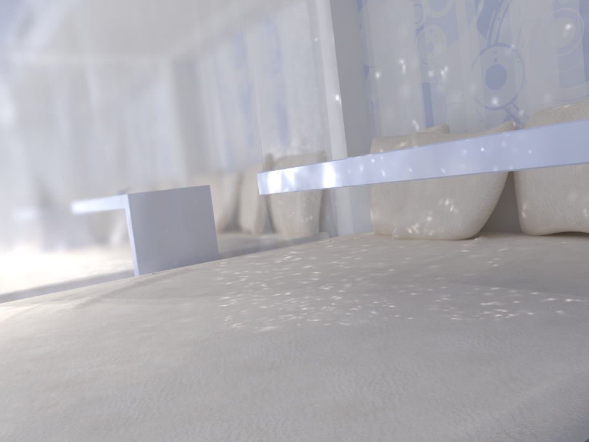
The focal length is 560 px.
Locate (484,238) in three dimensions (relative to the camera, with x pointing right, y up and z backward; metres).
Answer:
(0.73, -0.07, -2.14)

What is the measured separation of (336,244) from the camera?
2.54 meters

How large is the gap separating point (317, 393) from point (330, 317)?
1.30ft

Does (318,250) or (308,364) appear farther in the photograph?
(318,250)

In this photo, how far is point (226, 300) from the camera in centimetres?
157

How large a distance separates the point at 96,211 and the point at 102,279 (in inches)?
11.6

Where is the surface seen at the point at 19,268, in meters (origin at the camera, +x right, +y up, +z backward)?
(-1.10, -0.19, -2.24)

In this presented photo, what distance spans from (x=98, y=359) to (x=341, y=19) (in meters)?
2.51

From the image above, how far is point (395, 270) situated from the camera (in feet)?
5.61

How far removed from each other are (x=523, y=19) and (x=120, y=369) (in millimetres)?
2180

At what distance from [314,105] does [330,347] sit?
226 centimetres

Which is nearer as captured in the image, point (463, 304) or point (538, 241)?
point (463, 304)

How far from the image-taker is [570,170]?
6.32 ft

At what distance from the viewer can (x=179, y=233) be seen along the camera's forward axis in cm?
263

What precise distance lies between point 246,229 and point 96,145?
2.69 ft

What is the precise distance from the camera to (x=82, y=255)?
239 centimetres

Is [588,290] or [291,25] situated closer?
[588,290]

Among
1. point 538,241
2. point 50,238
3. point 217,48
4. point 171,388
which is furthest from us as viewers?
point 217,48

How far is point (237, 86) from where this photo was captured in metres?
2.83

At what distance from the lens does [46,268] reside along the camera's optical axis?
2321mm

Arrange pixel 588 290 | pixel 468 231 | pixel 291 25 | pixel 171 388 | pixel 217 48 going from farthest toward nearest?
pixel 291 25
pixel 217 48
pixel 468 231
pixel 588 290
pixel 171 388

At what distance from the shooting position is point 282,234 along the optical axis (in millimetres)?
2916

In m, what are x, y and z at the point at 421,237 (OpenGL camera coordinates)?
(0.54, -0.07, -2.37)
